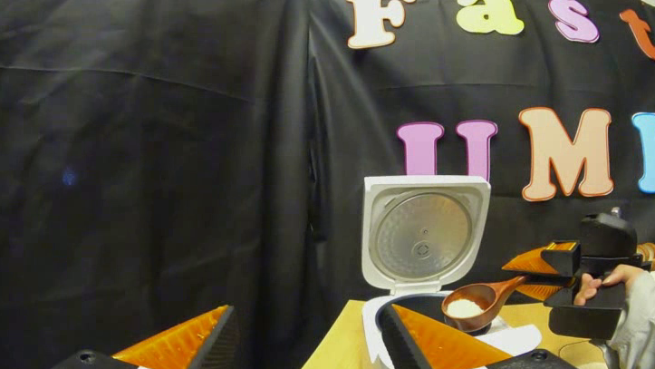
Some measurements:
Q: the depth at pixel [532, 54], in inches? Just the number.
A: 25.2
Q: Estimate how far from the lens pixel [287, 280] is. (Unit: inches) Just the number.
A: 31.9
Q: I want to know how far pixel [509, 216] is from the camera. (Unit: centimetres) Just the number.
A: 71.9
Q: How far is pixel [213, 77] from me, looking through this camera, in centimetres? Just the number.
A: 51.9
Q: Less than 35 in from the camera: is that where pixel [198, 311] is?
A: yes
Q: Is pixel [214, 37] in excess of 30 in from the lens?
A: no
